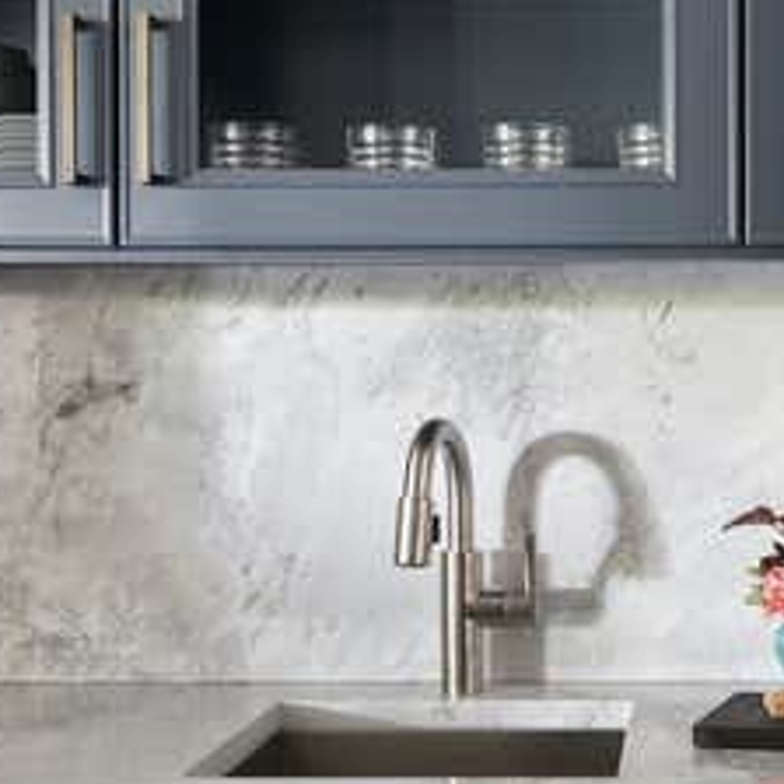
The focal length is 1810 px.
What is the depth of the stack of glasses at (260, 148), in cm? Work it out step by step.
Edges: (208, 144), (299, 145)
Real span ~ 9.1 cm
Span in pixels = sqrt((299 - 208)**2 + (145 - 144)**2) = 91 px
Distance from the camera = focal length * real span / span in pixels = 1810 * 9.1 / 91 = 181.0 cm
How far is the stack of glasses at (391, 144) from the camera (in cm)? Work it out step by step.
Edges: (344, 147), (438, 147)
Real span ~ 9.5 cm
Span in pixels = 438 - 344 = 94 px
Distance from the camera = focal length * real span / span in pixels = 1810 * 9.5 / 94 = 182.9 cm
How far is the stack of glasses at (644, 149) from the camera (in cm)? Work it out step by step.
Edges: (650, 122), (650, 176)
Real span ~ 5.3 cm
Span in pixels = 176 - 122 = 54 px
Distance from the camera = focal length * real span / span in pixels = 1810 * 5.3 / 54 = 177.6 cm
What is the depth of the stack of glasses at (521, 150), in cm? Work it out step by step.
Edges: (482, 146), (571, 148)
Real span ~ 8.9 cm
Span in pixels = sqrt((571 - 482)**2 + (148 - 146)**2) = 89 px
Distance from the camera = focal length * real span / span in pixels = 1810 * 8.9 / 89 = 181.0 cm
